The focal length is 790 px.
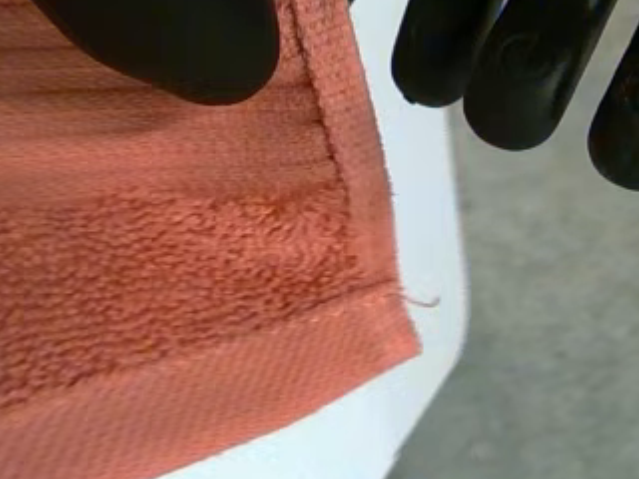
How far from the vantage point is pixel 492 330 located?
0.61 metres

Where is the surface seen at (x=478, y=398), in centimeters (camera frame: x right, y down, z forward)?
(12.8, 12.7, 63.5)

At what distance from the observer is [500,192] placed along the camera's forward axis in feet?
1.89

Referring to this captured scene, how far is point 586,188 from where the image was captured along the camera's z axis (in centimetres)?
54.5

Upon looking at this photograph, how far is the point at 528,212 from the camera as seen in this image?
1.869 feet

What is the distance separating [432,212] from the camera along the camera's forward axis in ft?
1.76

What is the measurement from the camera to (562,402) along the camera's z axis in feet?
1.98

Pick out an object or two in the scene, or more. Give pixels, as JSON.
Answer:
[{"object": "towel", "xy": [8, 292]}]

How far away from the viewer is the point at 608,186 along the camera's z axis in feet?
1.76

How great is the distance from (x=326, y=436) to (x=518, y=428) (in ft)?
0.93

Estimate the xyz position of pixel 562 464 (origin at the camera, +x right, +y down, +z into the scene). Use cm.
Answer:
(19.1, 17.6, 62.0)

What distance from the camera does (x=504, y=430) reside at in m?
0.63
